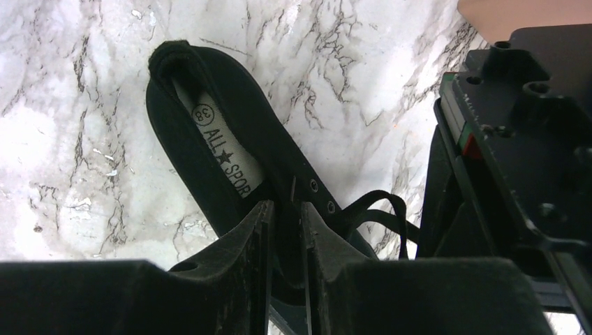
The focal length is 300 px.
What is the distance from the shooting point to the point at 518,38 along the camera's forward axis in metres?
0.076

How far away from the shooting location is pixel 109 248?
19.5cm

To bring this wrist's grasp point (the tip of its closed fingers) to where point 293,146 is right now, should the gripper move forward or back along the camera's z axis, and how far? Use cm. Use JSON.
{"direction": "forward", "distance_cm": 2.2}

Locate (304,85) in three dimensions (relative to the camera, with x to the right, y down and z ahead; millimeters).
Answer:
(4, -57, 207)

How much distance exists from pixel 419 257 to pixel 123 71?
0.605ft

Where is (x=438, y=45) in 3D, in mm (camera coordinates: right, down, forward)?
(107, -95, 229)

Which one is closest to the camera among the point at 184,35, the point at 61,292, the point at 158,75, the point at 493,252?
the point at 61,292

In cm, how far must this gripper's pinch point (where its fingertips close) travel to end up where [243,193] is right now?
2.9

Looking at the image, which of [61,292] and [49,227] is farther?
[49,227]

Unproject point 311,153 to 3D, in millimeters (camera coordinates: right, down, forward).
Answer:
(10, -11, 219)

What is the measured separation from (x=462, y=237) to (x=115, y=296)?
0.230 feet

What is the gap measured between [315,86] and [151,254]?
160mm

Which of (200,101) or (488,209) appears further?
(200,101)

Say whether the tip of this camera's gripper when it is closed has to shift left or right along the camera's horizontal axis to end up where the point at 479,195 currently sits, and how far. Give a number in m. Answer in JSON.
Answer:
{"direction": "right", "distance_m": 0.043}

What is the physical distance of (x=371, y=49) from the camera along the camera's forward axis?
0.215 meters

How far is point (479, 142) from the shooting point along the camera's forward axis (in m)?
0.063

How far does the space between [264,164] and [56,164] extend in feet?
0.416

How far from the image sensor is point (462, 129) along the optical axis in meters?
0.073

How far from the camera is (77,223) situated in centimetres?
18.6

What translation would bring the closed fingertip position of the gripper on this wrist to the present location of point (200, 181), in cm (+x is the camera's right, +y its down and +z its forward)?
(-4.9, -1.2, 1.9)

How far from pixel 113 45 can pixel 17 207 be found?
0.364 feet

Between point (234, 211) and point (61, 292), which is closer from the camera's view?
point (61, 292)

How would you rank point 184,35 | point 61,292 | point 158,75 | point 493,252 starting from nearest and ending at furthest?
point 61,292, point 493,252, point 158,75, point 184,35

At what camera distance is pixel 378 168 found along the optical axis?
23.7 centimetres

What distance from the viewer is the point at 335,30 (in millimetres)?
205

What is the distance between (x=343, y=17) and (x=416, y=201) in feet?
0.508

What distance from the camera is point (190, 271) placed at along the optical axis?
6.8 centimetres
